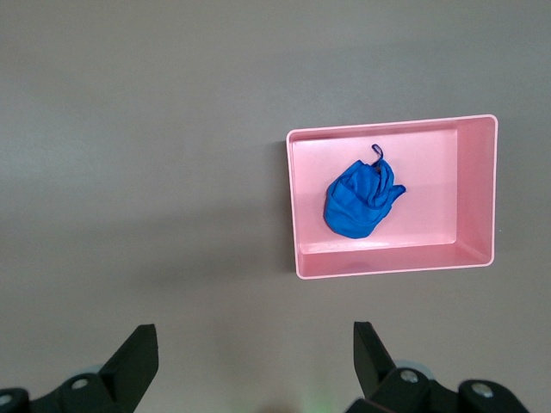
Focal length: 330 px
To fit around the wad at (360, 200), the fingers should spread 109 millimetres.
Taking depth into account, the wad at (360, 200) and the bin at (294, 206) are 133 millimetres apart.
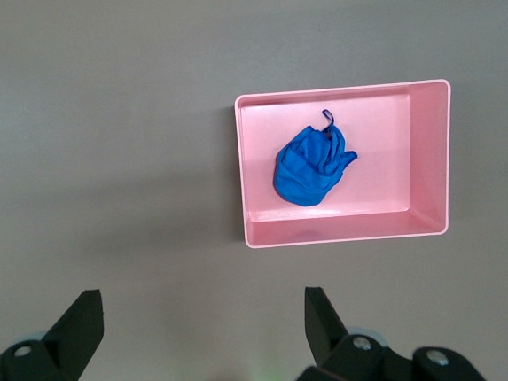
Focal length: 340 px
Taking depth into account, the bin at (340, 232) and the wad at (311, 164) are 126 millimetres apart.
